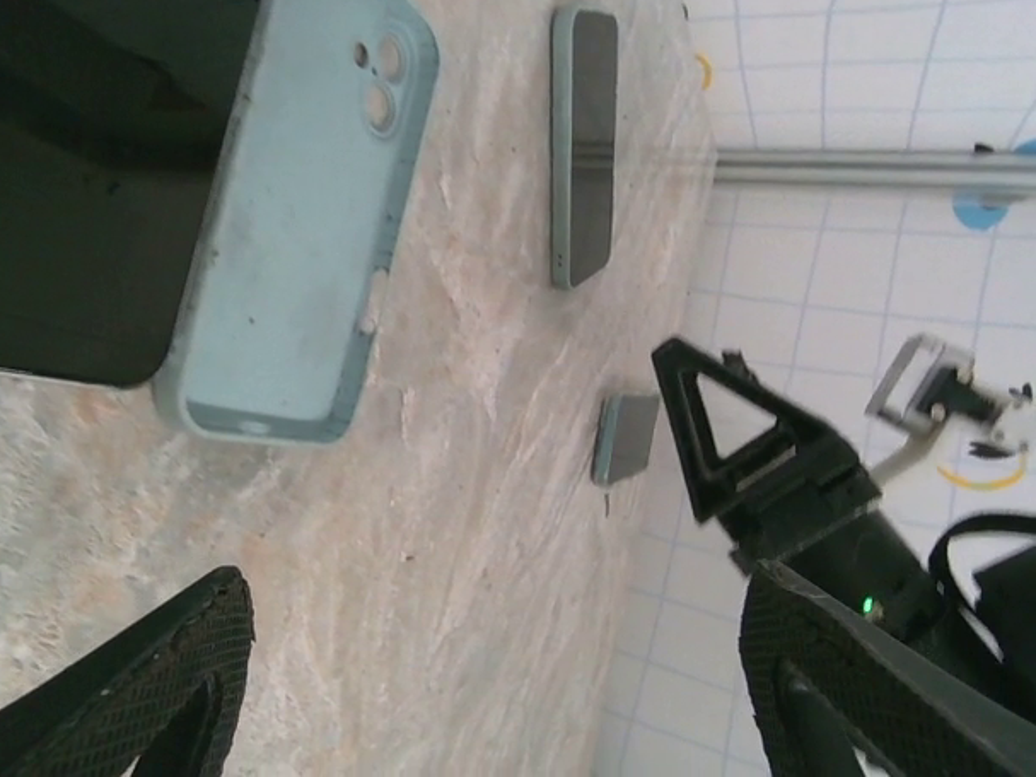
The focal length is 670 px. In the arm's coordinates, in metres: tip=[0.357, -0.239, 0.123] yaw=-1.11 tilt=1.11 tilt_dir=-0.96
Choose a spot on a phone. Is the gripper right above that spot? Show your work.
Phone: at (582, 33)
Going straight down, the gripper lands at: (29, 445)
Offset right in the picture ≈ 0.293 m
Offset up in the picture ≈ 0.110 m
Picture right, in the arm's axes = (cos(yaw), sin(yaw)) = (cos(-1.11), sin(-1.11)) = (0.445, -0.896)
Picture up, in the arm's axes = (-sin(yaw), cos(yaw)) = (0.896, 0.445)
Move = offset right · picture right + offset up · picture up = 0.293 · (0.445, -0.896) + 0.110 · (0.896, 0.445) = (0.229, -0.214) m
New position = tip + move = (0.357, -0.239) + (0.229, -0.214) = (0.586, -0.453) m
Length of the move = √(0.229² + (-0.214)²) = 0.313 m
Lined up (within 0.02 m)? 0.313 ≥ 0.02, so no
